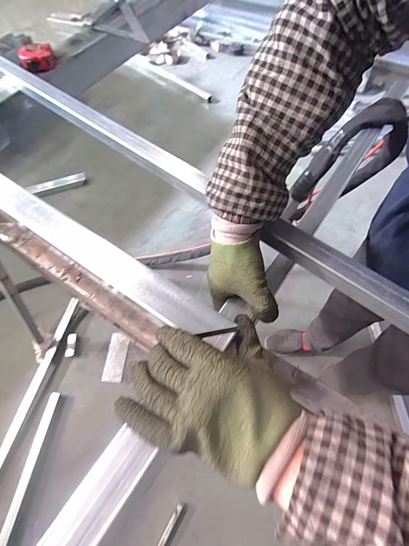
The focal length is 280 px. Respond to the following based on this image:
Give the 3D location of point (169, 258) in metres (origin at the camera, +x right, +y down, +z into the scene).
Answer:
(-0.156, -0.065, 1.282)

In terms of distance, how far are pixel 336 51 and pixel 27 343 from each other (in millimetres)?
1395

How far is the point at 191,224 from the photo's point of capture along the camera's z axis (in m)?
1.460

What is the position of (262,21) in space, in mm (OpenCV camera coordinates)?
(405, -1747, 1975)

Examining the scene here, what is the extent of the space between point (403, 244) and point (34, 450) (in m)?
1.257

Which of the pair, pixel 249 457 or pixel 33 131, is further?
pixel 33 131

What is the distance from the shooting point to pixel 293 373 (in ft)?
1.275

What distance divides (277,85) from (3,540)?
133.3cm

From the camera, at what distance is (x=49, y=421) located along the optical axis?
3.402 ft

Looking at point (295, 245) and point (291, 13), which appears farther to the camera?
point (295, 245)

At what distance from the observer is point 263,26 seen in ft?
6.621

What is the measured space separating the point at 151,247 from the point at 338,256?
44.64 inches

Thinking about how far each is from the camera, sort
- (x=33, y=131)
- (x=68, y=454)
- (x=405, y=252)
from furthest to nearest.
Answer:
(x=33, y=131)
(x=68, y=454)
(x=405, y=252)

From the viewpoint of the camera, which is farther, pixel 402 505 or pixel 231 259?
pixel 231 259

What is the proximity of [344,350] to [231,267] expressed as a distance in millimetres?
971

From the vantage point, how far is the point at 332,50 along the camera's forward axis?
9.55 inches

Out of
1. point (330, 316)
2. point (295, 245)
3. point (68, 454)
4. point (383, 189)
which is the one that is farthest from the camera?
point (383, 189)

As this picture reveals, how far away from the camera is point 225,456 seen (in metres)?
0.228

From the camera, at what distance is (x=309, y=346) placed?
1.067 meters

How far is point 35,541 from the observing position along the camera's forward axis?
853mm

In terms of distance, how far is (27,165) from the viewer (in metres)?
1.654

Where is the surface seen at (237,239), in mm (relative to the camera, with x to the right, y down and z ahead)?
(37, -38, 317)

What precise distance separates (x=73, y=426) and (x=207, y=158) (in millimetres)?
1447
